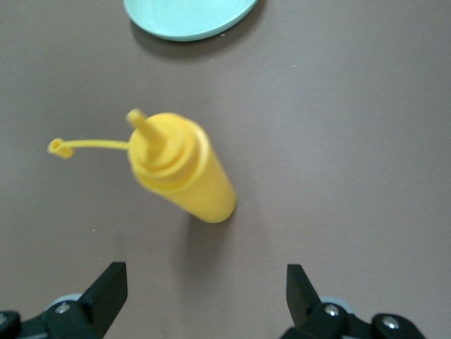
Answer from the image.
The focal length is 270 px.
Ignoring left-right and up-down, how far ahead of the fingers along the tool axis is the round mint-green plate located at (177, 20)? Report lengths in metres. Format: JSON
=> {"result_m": 0.234}
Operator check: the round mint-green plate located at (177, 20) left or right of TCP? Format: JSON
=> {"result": "left"}
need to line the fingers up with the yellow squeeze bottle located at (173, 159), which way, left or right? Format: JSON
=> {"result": "left"}
